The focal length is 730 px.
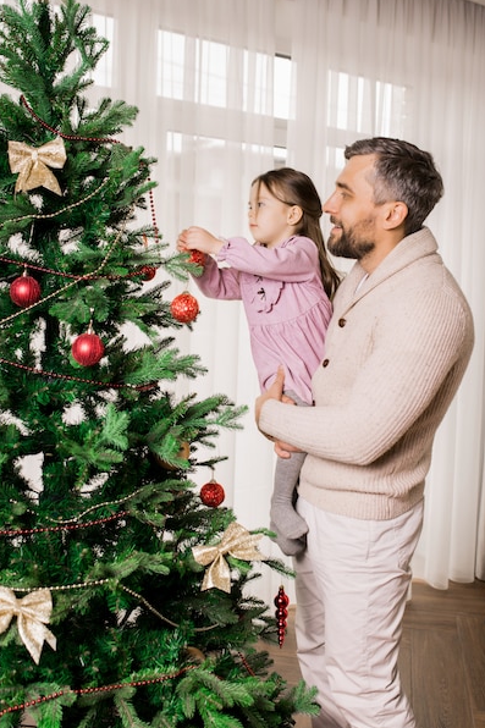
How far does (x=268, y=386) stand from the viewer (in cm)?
197

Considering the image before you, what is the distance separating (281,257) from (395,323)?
446 millimetres

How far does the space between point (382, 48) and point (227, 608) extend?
8.81 ft

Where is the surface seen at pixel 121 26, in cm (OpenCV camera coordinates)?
(-44, -123, 268)

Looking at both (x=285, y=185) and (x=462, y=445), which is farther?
(x=462, y=445)

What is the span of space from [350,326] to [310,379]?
1.00ft

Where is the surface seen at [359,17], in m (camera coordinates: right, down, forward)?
(0.51, -1.51, 3.20)

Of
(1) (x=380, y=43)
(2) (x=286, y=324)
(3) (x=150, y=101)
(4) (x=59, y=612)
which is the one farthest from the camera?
(1) (x=380, y=43)

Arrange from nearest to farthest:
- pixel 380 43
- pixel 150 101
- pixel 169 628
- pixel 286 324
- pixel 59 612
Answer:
pixel 59 612, pixel 169 628, pixel 286 324, pixel 150 101, pixel 380 43

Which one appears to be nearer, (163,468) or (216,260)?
(163,468)

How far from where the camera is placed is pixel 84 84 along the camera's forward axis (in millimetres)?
1409

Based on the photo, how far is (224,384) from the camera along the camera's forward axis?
3.02 m

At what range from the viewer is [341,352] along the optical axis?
1662mm

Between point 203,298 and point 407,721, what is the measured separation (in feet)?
5.82

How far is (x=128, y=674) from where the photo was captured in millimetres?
1285

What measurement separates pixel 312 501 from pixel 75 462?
63 centimetres

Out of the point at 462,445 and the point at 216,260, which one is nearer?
the point at 216,260

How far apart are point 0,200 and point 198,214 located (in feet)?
5.38

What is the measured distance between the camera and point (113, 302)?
134 cm

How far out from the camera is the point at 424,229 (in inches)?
65.2

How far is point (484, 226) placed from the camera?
11.6 ft

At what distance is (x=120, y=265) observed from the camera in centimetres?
133

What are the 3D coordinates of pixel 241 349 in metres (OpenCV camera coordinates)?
(-0.01, -0.06, 3.10)
